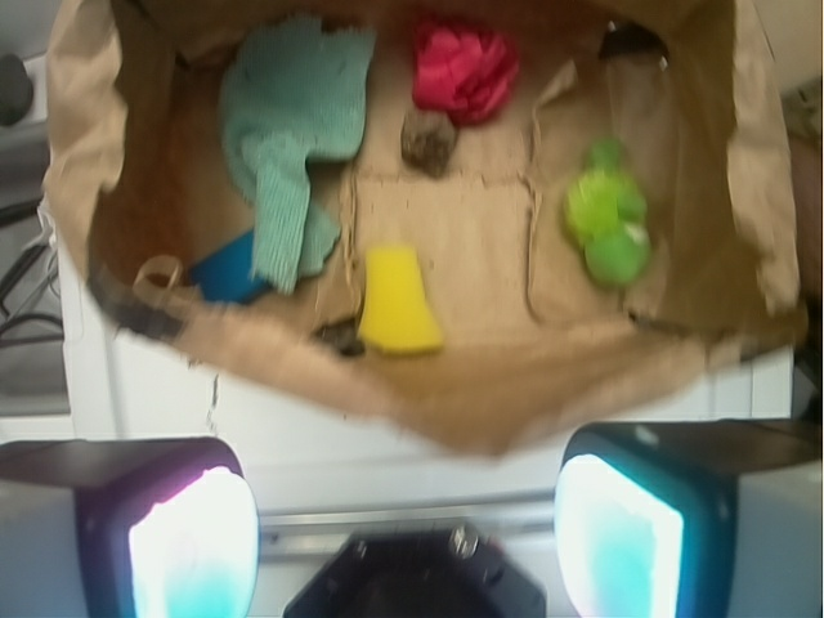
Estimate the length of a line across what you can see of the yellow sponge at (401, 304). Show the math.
Physical size ≈ 6.0 cm
Edge pixels: (401, 245), (401, 354)
Apparent size = 354 - 245 = 109 px
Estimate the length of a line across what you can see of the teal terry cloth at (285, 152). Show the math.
Physical size ≈ 7.2 cm
Edge pixels: (223, 145), (347, 160)
Apparent size = √((347 - 223)² + (160 - 145)²) = 125 px
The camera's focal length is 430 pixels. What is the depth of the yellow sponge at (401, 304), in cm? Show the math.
Depth = focal length · physical size / apparent size = 430 · 6.0 / 109 = 23.7 cm
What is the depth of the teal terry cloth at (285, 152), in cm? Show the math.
Depth = focal length · physical size / apparent size = 430 · 7.2 / 125 = 24.8 cm
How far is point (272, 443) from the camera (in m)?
0.238
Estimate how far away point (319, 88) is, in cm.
23.3
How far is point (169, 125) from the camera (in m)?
0.233
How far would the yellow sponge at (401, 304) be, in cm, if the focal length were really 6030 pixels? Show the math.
Depth = focal length · physical size / apparent size = 6030 · 6.0 / 109 = 331.9 cm
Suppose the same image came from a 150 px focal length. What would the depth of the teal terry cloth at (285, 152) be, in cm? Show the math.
Depth = focal length · physical size / apparent size = 150 · 7.2 / 125 = 8.6 cm
